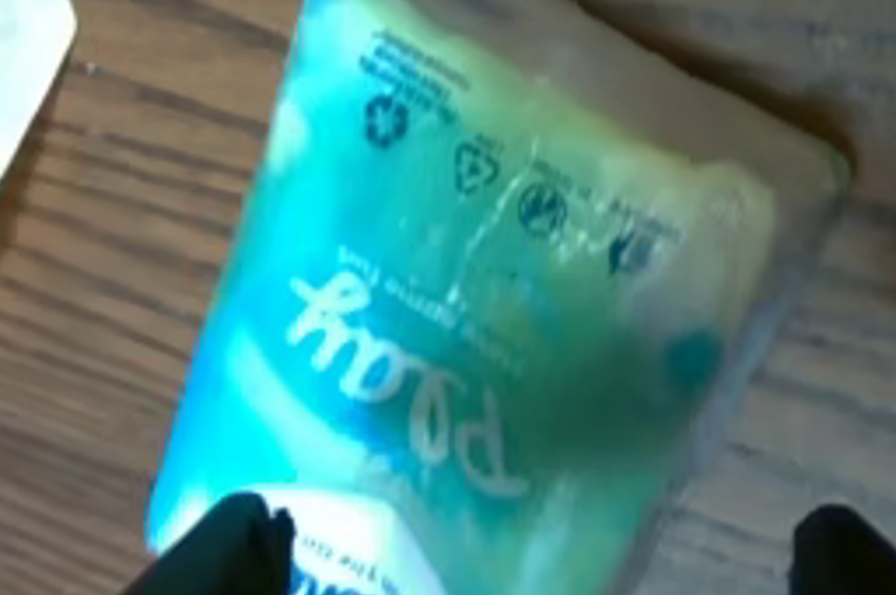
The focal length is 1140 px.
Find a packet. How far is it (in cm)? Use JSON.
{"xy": [533, 215], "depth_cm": 9.7}
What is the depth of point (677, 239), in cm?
9.4
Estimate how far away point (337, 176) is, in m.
0.104
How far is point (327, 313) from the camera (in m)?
0.106
